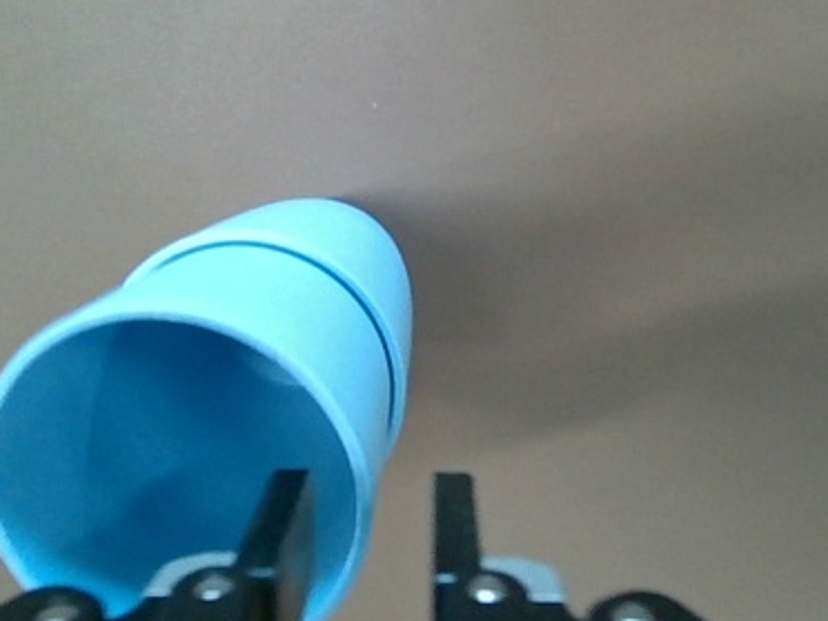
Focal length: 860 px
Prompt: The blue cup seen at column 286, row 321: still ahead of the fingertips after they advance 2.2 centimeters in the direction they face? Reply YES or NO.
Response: NO.

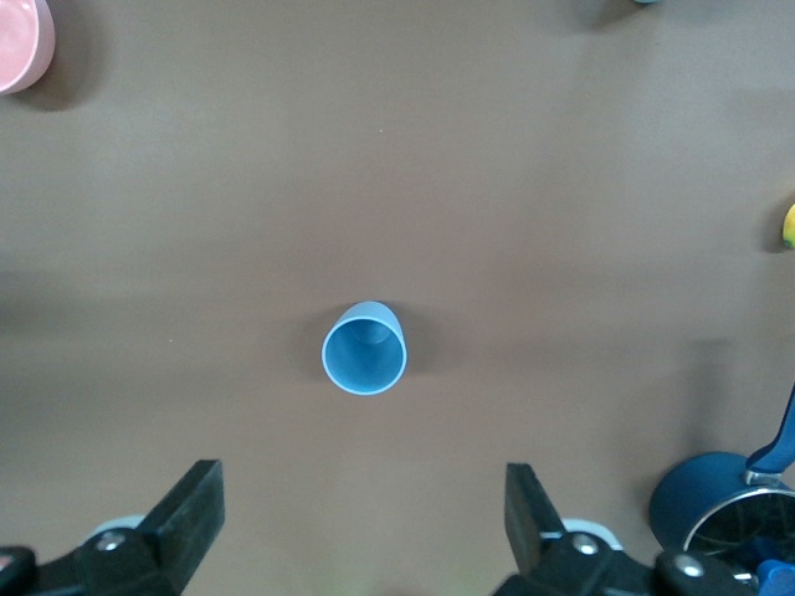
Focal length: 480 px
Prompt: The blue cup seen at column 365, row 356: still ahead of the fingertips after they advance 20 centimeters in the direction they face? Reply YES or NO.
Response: YES.

